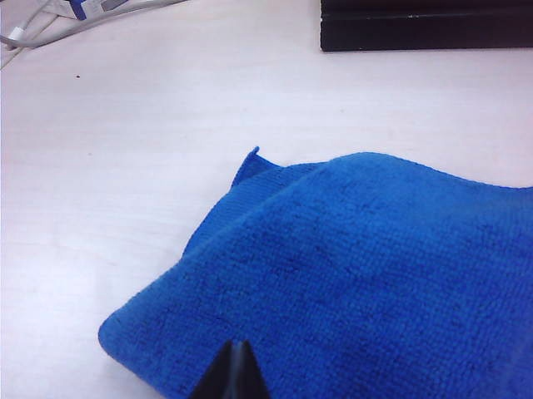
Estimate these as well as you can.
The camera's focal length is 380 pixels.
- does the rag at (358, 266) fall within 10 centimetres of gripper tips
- yep
